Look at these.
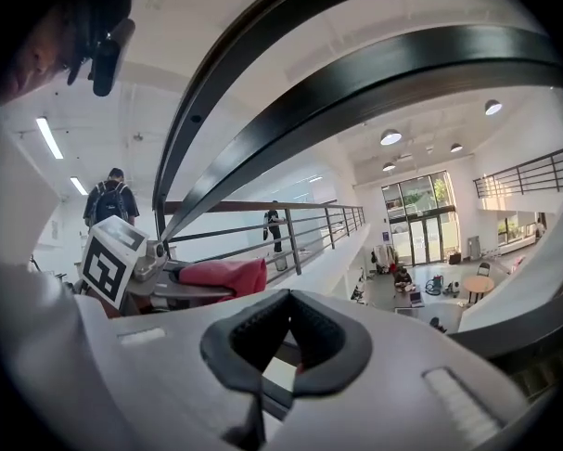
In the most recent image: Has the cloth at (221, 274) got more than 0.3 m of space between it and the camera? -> no
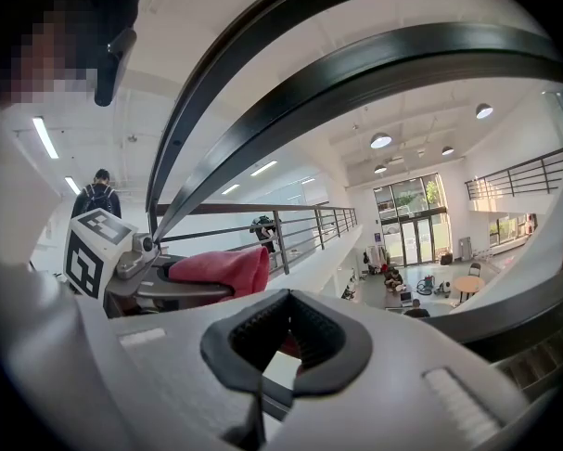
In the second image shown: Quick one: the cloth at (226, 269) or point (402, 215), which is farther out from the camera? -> point (402, 215)
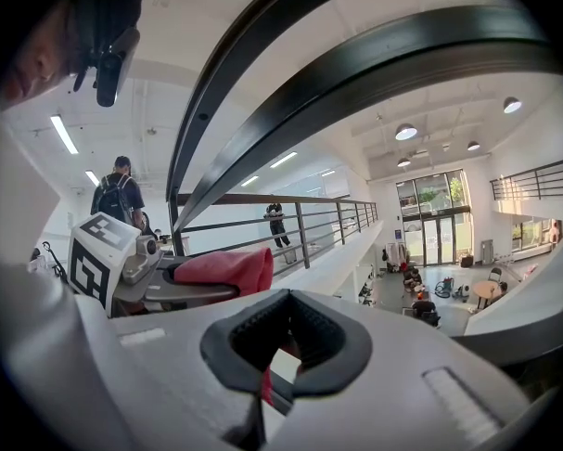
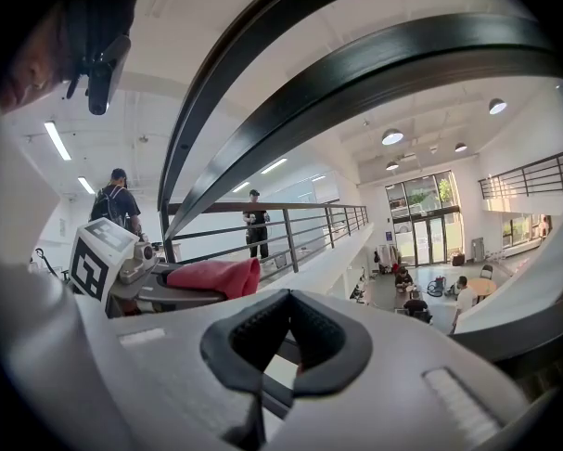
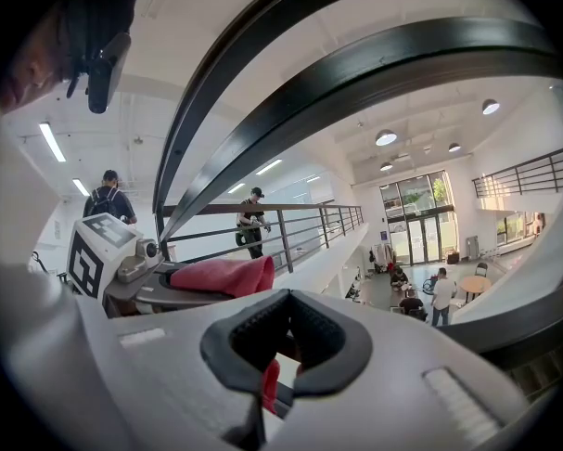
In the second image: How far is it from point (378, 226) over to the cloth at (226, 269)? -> 7.39 m
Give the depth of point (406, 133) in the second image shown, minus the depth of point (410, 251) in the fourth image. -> -1.70 m
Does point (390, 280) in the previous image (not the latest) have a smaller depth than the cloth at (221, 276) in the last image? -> no
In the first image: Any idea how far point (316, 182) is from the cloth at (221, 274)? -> 5.07 m
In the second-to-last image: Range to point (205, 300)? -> 0.14 m
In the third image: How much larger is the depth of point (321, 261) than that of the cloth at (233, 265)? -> 1.66 m
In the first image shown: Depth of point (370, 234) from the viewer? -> 6.03 m
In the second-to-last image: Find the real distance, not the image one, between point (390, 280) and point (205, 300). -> 7.07 m
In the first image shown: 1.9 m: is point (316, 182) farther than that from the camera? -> yes
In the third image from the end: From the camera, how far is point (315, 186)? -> 4.76 m
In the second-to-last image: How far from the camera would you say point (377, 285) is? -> 4.95 m
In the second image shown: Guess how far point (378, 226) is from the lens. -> 5.84 m
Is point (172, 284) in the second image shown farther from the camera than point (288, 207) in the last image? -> no
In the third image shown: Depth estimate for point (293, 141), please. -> 0.10 m
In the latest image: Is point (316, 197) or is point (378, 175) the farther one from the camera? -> point (378, 175)
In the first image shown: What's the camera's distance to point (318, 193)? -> 4.77 m
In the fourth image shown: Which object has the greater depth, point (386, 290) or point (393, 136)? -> point (386, 290)
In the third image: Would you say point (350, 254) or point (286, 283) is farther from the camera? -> point (350, 254)
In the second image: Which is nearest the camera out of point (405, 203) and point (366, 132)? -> point (366, 132)
